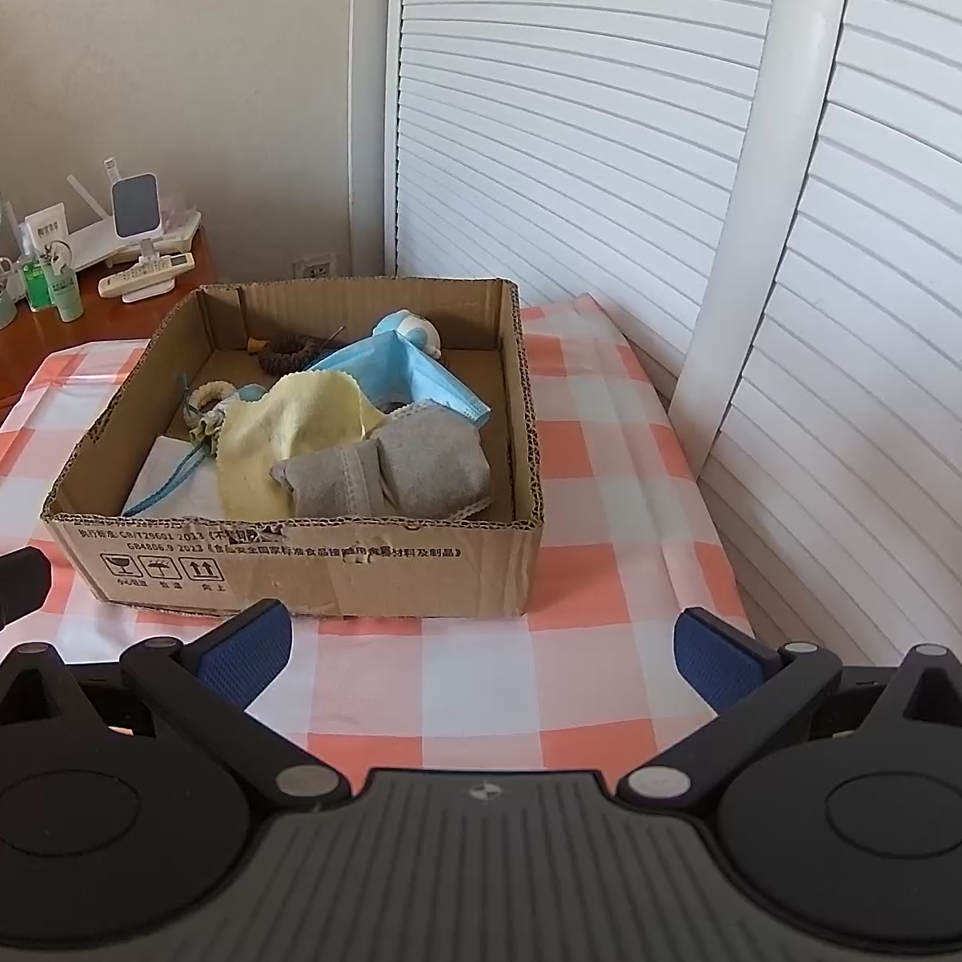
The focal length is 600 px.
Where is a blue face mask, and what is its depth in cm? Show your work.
Pixel: (391, 370)
Opposite edges: (347, 346), (481, 426)
Size in the image = √((481 − 347)² + (426 − 346)²) = 156 px
Actual size ≈ 10.0 cm
Distance from the camera = focal length × actual size ÷ size in the image = 600 × 10.0 ÷ 156 = 38.5 cm
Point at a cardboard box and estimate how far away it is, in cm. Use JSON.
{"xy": [342, 566], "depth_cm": 26.9}
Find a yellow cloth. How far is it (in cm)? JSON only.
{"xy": [311, 410], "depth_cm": 34.8}
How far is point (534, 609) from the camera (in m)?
0.315
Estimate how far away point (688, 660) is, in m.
0.124
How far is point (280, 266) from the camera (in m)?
1.019
